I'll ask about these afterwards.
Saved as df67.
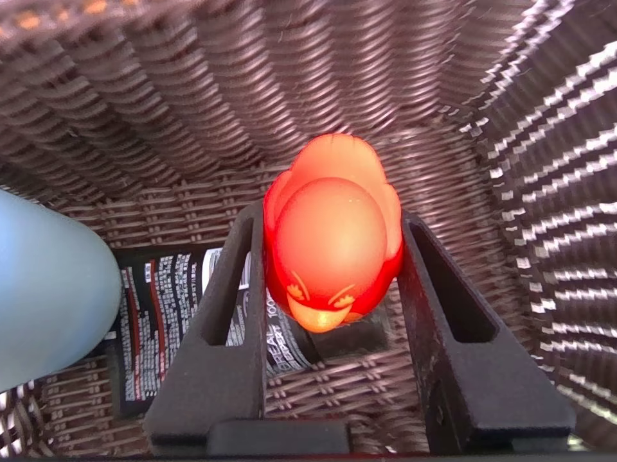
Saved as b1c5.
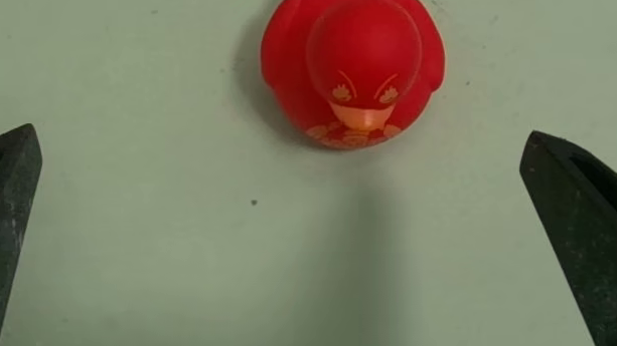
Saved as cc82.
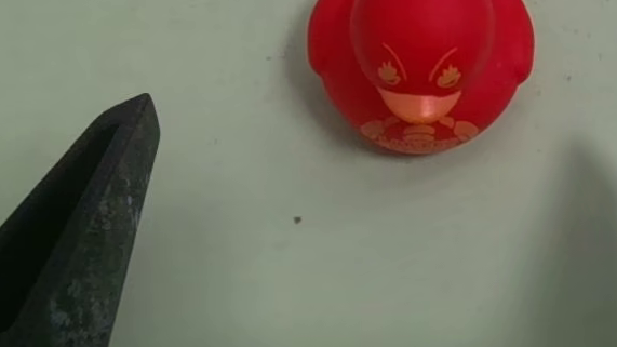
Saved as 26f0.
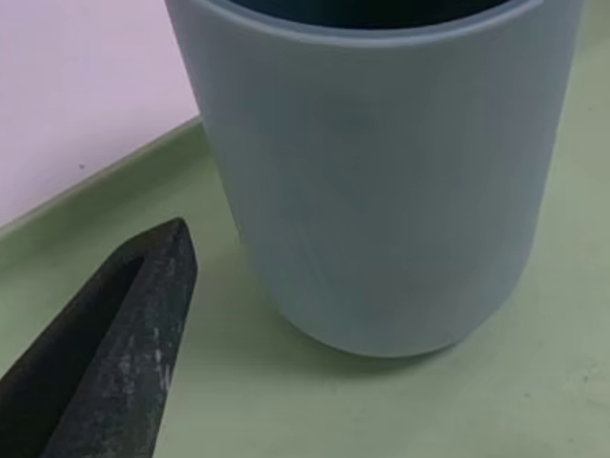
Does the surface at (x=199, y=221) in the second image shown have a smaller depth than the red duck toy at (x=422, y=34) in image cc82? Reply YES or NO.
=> NO
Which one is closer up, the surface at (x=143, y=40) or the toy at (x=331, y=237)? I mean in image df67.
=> the toy at (x=331, y=237)
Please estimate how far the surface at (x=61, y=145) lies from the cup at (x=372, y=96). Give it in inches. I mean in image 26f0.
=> 6.2 inches
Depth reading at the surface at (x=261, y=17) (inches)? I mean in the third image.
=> 6.6 inches
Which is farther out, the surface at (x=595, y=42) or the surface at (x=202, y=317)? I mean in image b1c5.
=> the surface at (x=595, y=42)
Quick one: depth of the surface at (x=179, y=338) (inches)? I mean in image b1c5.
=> 6.3 inches
